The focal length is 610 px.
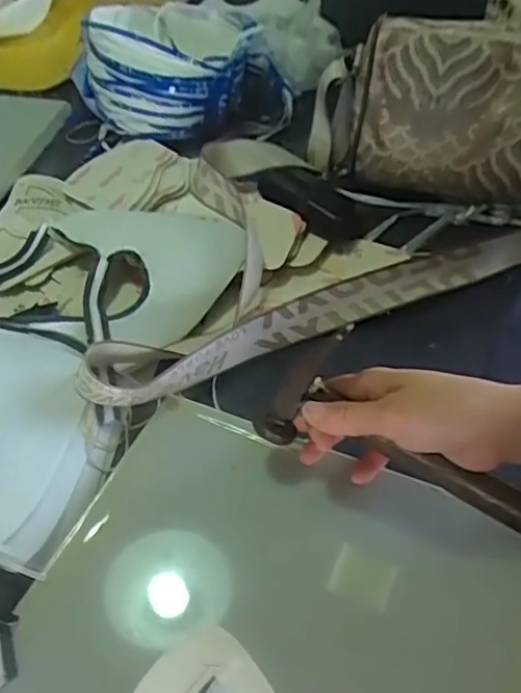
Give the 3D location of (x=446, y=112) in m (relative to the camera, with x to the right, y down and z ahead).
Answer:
(0.160, -0.201, 0.591)

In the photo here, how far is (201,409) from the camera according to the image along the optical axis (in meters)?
0.458

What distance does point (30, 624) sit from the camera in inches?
13.33

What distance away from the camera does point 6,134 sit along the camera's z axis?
746 mm

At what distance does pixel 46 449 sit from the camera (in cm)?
41.7

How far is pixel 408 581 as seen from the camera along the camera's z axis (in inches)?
14.37

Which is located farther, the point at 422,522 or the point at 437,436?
the point at 422,522

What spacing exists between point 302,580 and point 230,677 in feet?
0.285

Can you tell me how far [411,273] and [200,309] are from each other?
181mm

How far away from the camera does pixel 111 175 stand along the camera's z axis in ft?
2.129

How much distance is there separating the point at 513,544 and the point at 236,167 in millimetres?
434

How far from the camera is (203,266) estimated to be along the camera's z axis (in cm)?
55.3

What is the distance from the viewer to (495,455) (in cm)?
35.3

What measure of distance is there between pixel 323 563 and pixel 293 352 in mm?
199

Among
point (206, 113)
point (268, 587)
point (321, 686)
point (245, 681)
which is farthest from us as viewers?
point (206, 113)

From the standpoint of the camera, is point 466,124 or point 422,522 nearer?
point 422,522

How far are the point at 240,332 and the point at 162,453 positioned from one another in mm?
122

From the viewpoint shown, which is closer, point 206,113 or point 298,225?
point 298,225

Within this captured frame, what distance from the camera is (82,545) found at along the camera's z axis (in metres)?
0.382

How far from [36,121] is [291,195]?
0.373 m

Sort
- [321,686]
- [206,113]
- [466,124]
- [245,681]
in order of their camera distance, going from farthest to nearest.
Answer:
1. [206,113]
2. [466,124]
3. [321,686]
4. [245,681]

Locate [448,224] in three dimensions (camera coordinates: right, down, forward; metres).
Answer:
(0.175, -0.111, 0.622)

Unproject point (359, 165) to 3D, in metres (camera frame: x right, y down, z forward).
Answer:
(0.093, -0.173, 0.640)
